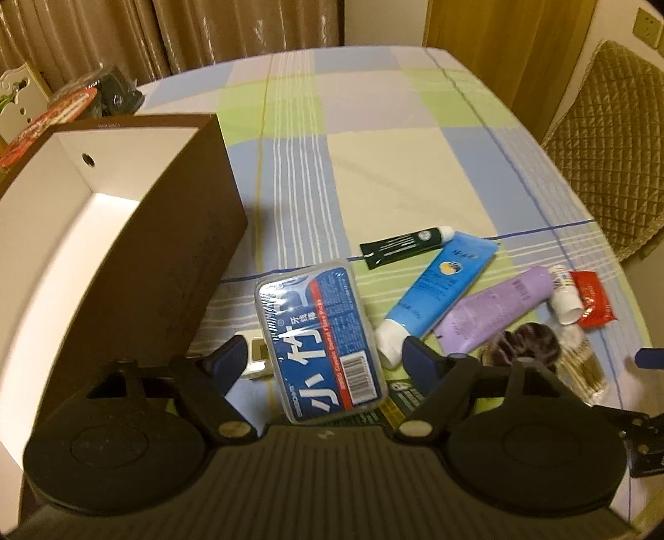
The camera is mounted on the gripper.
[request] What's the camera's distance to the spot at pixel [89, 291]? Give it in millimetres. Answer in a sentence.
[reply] Seen from the camera, the spot at pixel [89, 291] lies at a depth of 107 mm.
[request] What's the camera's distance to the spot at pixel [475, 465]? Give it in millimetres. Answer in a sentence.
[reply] Seen from the camera, the spot at pixel [475, 465] lies at a depth of 47 mm.
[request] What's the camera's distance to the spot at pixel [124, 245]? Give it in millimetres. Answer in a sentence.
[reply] Seen from the camera, the spot at pixel [124, 245] lies at a depth of 125 mm.
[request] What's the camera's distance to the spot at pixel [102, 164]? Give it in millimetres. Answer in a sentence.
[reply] Seen from the camera, the spot at pixel [102, 164] lies at a depth of 236 mm.
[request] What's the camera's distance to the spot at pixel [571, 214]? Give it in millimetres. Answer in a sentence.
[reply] Seen from the camera, the spot at pixel [571, 214] lies at a depth of 275 mm.
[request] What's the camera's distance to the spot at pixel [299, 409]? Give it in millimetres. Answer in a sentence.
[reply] Seen from the camera, the spot at pixel [299, 409] lies at a depth of 147 mm.
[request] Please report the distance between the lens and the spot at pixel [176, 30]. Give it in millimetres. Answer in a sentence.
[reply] The depth of the spot at pixel [176, 30] is 933 mm.
